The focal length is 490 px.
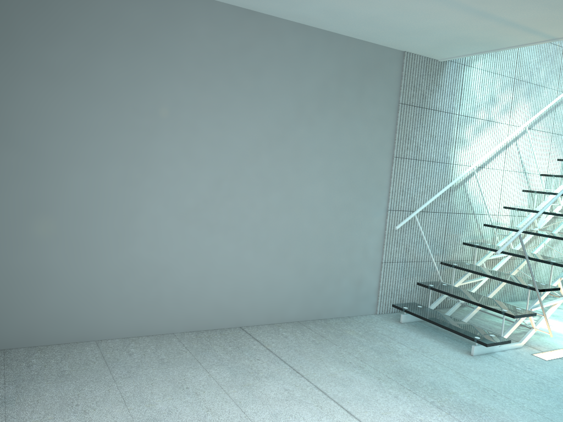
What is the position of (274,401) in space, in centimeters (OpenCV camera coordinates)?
(-3, 94, 221)

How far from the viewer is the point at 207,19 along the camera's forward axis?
2859mm

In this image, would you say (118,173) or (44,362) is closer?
(44,362)

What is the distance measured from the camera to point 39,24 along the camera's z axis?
243 cm

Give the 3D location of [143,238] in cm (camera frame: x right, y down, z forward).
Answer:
(-79, 25, 280)

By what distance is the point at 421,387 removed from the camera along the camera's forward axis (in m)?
2.51

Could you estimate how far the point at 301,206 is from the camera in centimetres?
331

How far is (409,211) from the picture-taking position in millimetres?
3821

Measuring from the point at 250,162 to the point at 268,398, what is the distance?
4.69 ft

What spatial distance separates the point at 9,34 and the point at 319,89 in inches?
72.0

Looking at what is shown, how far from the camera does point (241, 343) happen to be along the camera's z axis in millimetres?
2879

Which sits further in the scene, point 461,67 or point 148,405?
point 461,67

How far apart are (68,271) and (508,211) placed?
3681 millimetres

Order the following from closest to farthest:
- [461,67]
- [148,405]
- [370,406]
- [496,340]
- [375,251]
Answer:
1. [148,405]
2. [370,406]
3. [496,340]
4. [375,251]
5. [461,67]

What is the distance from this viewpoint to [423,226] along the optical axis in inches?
154

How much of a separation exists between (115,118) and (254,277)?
132 cm

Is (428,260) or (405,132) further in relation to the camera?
(428,260)

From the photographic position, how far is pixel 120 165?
2.69 metres

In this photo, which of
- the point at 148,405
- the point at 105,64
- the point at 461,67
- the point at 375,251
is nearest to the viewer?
the point at 148,405

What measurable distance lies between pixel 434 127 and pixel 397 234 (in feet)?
2.96

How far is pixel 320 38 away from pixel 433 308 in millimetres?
2170

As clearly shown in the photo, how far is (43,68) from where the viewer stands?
2460mm

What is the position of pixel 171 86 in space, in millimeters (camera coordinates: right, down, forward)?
(-629, -617, 2794)
